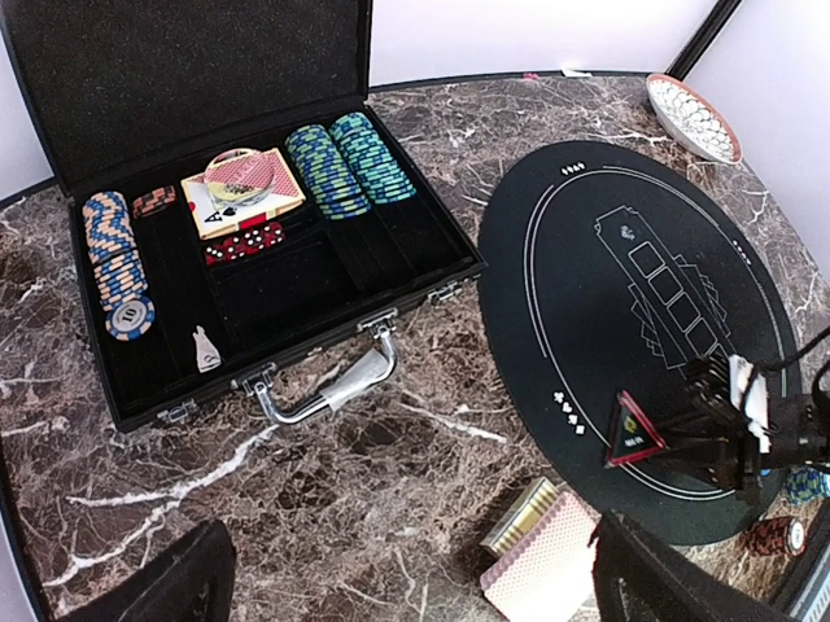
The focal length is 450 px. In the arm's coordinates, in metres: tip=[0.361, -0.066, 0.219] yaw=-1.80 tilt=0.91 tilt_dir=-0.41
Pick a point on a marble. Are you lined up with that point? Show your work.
Marble: at (358, 511)
Spot straight below the gripper: (345, 531)
Gap right in the picture ≈ 0.009 m
Gap up in the picture ≈ 0.014 m
Picture right, in the arm's axes = (cos(yaw), sin(yaw)) = (cos(-1.80), sin(-1.80)) = (-0.227, -0.974)
Picture up, in the arm's axes = (-sin(yaw), cos(yaw)) = (0.974, -0.227)
Move = gap right · picture right + gap up · picture up = 0.009 · (-0.227, -0.974) + 0.014 · (0.974, -0.227) = (0.012, -0.012) m
Target = tip + move = (0.361, -0.066) + (0.012, -0.012) = (0.373, -0.078) m
Length of the move = √(0.012² + (-0.012)²) = 0.017 m
Lined up (within 0.02 m)? 0.017 < 0.02, so yes
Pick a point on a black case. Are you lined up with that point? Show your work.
Black case: at (143, 90)
Spot straight below the gripper: (345, 531)
Gap right in the picture ≈ -0.187 m
Gap up in the picture ≈ 0.293 m
Picture right, in the arm's axes = (cos(yaw), sin(yaw)) = (cos(-1.80), sin(-1.80)) = (-0.227, -0.974)
Picture up, in the arm's axes = (-sin(yaw), cos(yaw)) = (0.974, -0.227)
Move = gap right · picture right + gap up · picture up = -0.187 · (-0.227, -0.974) + 0.293 · (0.974, -0.227) = (0.328, 0.116) m
Target = tip + move = (0.361, -0.066) + (0.328, 0.116) = (0.689, 0.050) m
Length of the move = √(0.328² + 0.116²) = 0.348 m
Lined up (within 0.02 m)? 0.348 ≥ 0.02, so no
